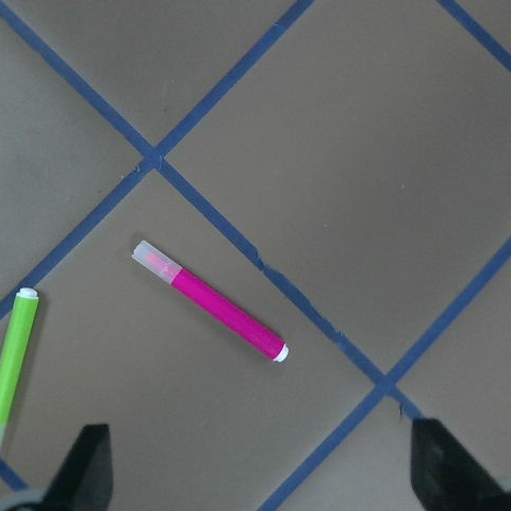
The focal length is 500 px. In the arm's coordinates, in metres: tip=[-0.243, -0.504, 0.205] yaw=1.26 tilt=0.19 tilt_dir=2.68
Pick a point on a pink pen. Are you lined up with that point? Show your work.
Pink pen: at (147, 254)
Spot straight below the gripper: (231, 354)
Gap right in the image ≈ -0.060 m
Gap up in the image ≈ 0.074 m
Image right, in the arm's axes = (cos(yaw), sin(yaw)) = (cos(1.26), sin(1.26)) = (0.306, 0.952)
Image up, in the arm's axes = (-sin(yaw), cos(yaw)) = (-0.952, 0.306)
Move = gap right · image right + gap up · image up = -0.060 · (0.306, 0.952) + 0.074 · (-0.952, 0.306) = (-0.089, -0.034) m
Target = tip + move = (-0.243, -0.504) + (-0.089, -0.034) = (-0.332, -0.538) m
Distance to move = √((-0.089)² + (-0.034)²) = 0.095 m
Lined up (within 0.02 m)? 0.095 ≥ 0.02, so no
